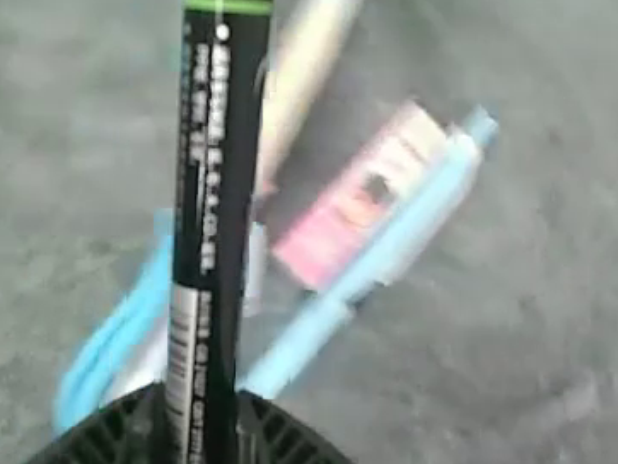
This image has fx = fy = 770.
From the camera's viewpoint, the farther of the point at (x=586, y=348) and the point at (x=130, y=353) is the point at (x=586, y=348).
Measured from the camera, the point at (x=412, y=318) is 23.8 cm away.
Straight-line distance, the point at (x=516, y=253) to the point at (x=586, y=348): 3.9 cm.
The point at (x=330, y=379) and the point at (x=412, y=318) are 3.2 cm apart.
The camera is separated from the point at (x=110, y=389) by 21.5 cm.
